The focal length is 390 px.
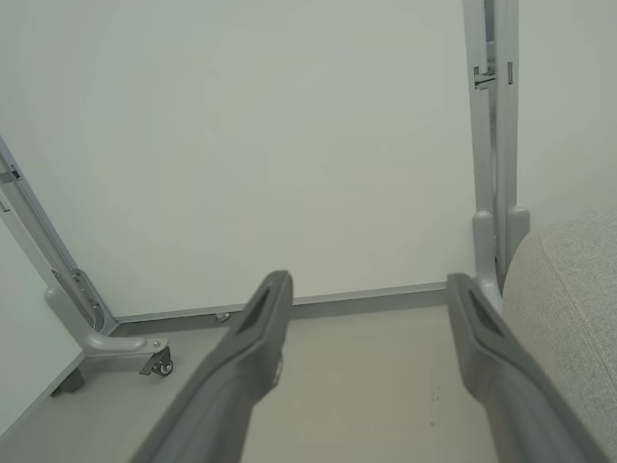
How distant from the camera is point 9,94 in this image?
2.772 feet

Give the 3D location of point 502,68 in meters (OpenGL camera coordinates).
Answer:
(0.327, 0.276, -0.631)

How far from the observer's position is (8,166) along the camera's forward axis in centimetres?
91.2

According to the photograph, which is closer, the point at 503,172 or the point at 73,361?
the point at 503,172

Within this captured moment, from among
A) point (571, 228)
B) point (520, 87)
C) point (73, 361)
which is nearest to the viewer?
point (571, 228)

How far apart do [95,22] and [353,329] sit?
2.572ft

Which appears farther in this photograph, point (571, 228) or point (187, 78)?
point (187, 78)

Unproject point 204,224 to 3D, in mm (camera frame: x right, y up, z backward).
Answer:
(-227, 15, -893)

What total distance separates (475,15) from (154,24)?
1.793 feet

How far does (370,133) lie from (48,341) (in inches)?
32.14

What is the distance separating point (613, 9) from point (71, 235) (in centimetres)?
117.3

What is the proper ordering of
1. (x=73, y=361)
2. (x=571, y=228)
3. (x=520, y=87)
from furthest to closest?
(x=73, y=361)
(x=520, y=87)
(x=571, y=228)

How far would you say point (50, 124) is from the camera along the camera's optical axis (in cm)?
85.8

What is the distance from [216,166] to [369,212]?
1.065 ft

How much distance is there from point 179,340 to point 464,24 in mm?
959

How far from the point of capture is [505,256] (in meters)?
0.763

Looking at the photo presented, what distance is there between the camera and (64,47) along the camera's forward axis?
776 millimetres

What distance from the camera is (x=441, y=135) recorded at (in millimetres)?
700

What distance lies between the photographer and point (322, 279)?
89.9cm

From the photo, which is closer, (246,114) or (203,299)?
(246,114)

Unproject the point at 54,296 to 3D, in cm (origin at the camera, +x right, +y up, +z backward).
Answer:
(-55.5, -14.4, -90.7)

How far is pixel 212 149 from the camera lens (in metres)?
0.807

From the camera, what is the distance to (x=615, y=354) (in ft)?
0.888
